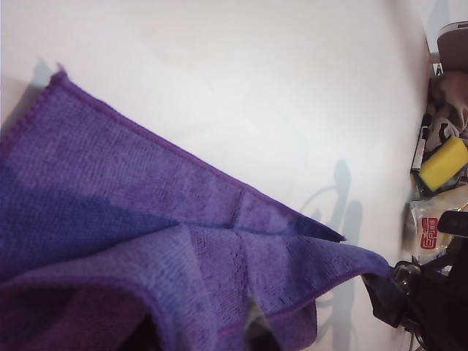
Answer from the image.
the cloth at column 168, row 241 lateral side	left
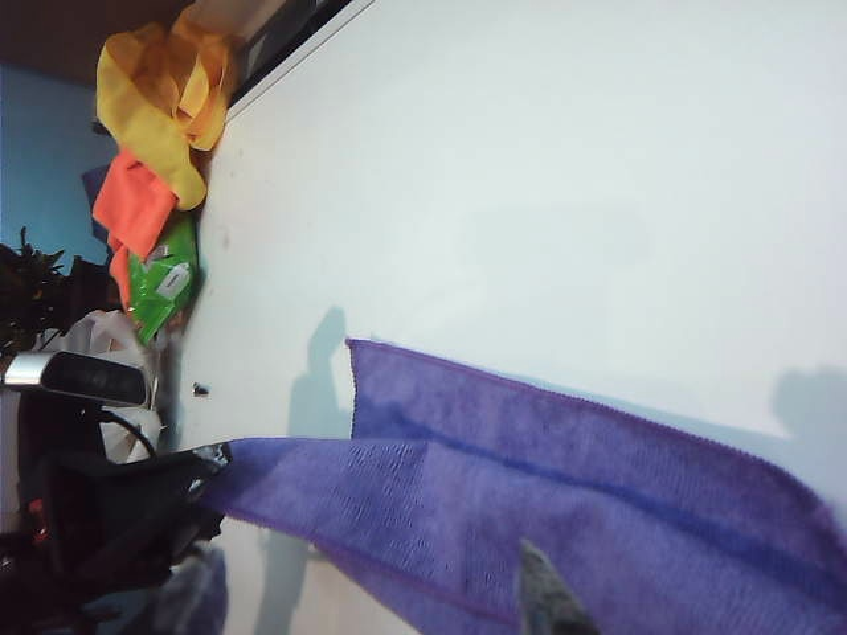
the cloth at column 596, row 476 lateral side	right
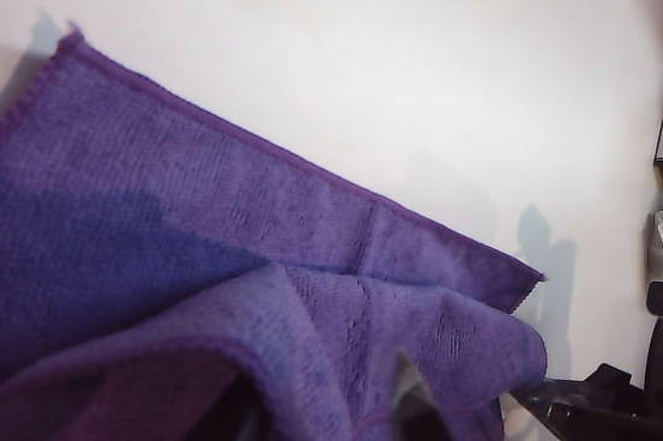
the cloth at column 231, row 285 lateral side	left
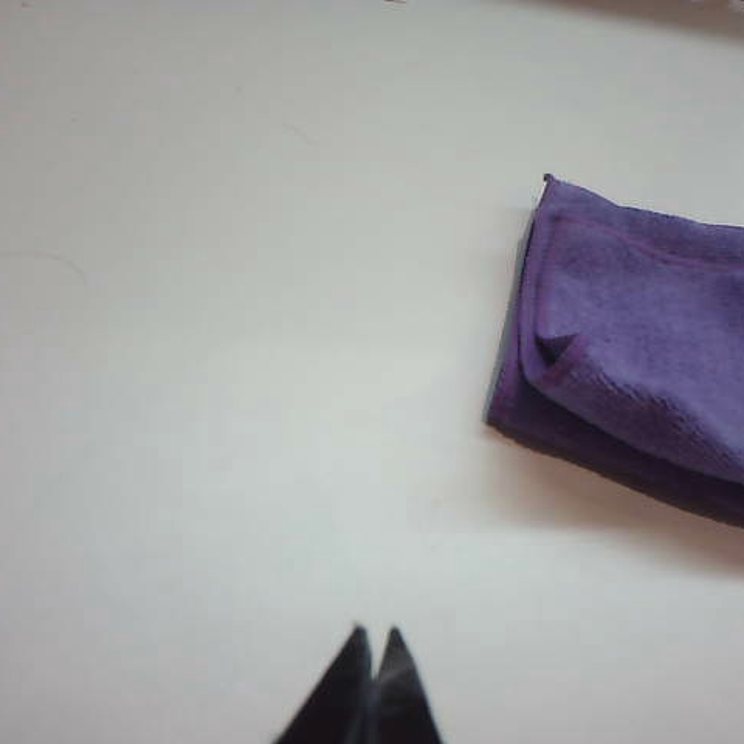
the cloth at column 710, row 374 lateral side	right
